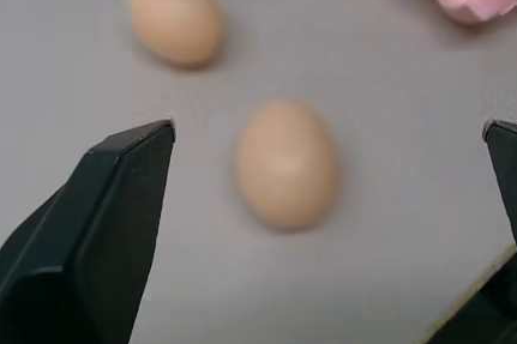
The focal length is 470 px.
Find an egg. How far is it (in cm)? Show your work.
Pixel: (287, 160)
Opposite edges: (287, 100), (287, 229)
Apparent span = 229 - 100 = 129 px
True span ≈ 5.0 cm
Distance = focal length * true span / apparent span = 470 * 5.0 / 129 = 18.2 cm
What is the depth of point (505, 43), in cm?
23.8
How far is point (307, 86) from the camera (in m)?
0.218
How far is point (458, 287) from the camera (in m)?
0.173
